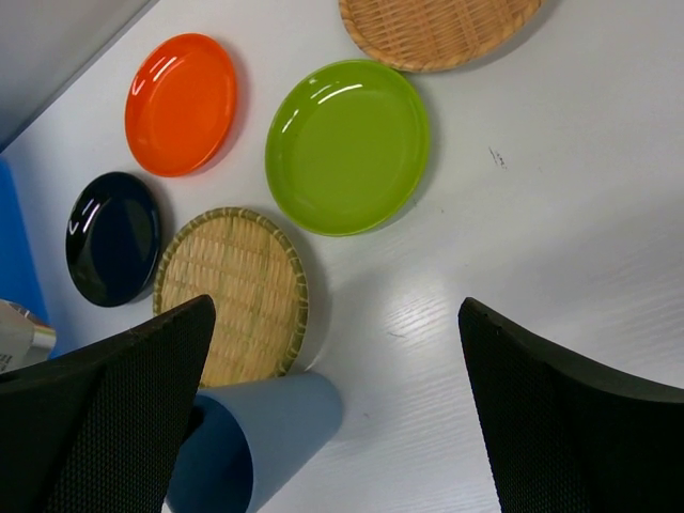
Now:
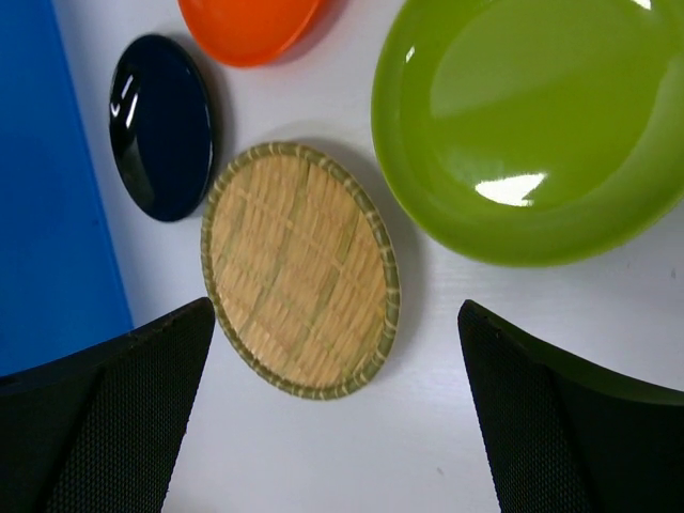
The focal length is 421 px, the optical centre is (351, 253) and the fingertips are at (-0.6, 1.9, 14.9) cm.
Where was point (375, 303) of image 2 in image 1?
[291, 293]
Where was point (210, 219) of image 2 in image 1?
[160, 285]
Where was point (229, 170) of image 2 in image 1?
[174, 241]
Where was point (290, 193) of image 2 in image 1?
[221, 244]
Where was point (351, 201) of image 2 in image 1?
[262, 230]
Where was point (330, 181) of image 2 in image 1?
[247, 223]
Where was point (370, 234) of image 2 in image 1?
[278, 246]
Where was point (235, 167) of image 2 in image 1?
[179, 237]
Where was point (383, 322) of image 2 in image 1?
[298, 302]
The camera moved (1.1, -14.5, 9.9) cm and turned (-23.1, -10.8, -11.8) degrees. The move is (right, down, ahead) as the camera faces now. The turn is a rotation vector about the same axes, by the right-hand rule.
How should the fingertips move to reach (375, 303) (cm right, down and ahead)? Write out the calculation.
Match in image 1: (291, 293)
Lens distortion: small
Without the rotation = (291, 293) rotated by (23.1, 10.8, 11.8) degrees = (381, 115)
Parallax in y = 115 - 303 = -188 px
Pixels from centre = 115 - 253 = -138 px
Depth = (focal length · move down - pixels from centre · move ahead) / parallax = (421 · (-14.5) - (-138) · 9.9) / (-188) = (-6104.5 - (-1366.2)) / (-188) = -4738.3 / (-188) = 25.2 cm
Right of the camera = (x - centre x) · depth / focal length = (375 - 351) · 25.2 / 421 = 1.4 cm
Down from the camera = (y - centre y) · depth / focal length = (303 - 253) · 25.2 / 421 = 3.0 cm
From the fingertips = (right, down, depth) - fingertips = (1.4, 3.0, 25.2) - (-0.6, 1.9, 14.9) = (2.0, 1.1, 10.3) cm
If I closed now, would that point be between the fingertips? no
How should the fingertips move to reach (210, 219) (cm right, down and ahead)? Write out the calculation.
Match in image 1: (160, 285)
Lens distortion: small
Without the rotation = (160, 285) rotated by (23.1, 10.8, 11.8) degrees = (255, 81)
Parallax in y = 81 - 219 = -138 px
Pixels from centre = 81 - 253 = -172 px
Depth = (focal length · move down - pixels from centre · move ahead) / parallax = (421 · (-14.5) - (-172) · 9.9) / (-138) = (-6104.5 - (-1702.8)) / (-138) = -4401.7 / (-138) = 31.9 cm
Right of the camera = (x - centre x) · depth / focal length = (210 - 351) · 31.9 / 421 = -10.7 cm
Down from the camera = (y - centre y) · depth / focal length = (219 - 253) · 31.9 / 421 = -2.6 cm
From the fingertips = (right, down, depth) - fingertips = (-10.7, -2.6, 31.9) - (-0.6, 1.9, 14.9) = (-10.1, -4.5, 17.0) cm
If I closed now, would that point be between the fingertips? no
